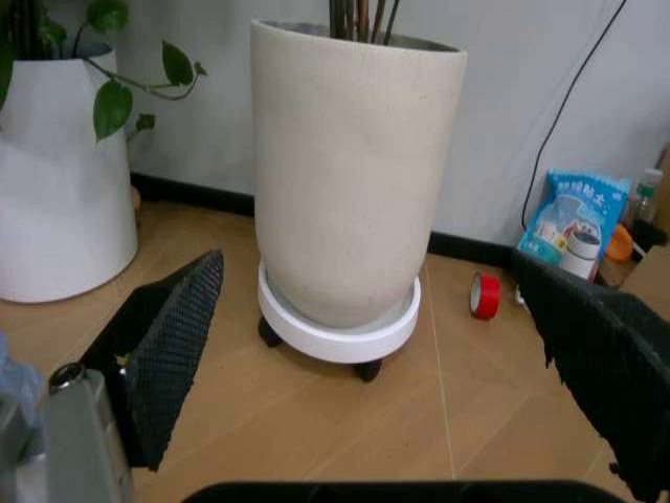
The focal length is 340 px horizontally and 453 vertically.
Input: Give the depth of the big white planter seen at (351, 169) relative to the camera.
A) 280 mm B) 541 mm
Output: B
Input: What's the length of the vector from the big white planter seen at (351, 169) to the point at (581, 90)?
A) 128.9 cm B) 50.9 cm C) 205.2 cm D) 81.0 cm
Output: D
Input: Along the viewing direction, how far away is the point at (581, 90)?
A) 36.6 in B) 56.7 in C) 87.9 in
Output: A
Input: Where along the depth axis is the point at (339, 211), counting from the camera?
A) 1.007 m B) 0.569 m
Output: B
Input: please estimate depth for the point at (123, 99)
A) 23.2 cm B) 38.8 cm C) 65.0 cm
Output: C
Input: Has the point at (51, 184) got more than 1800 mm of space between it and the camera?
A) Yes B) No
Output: B
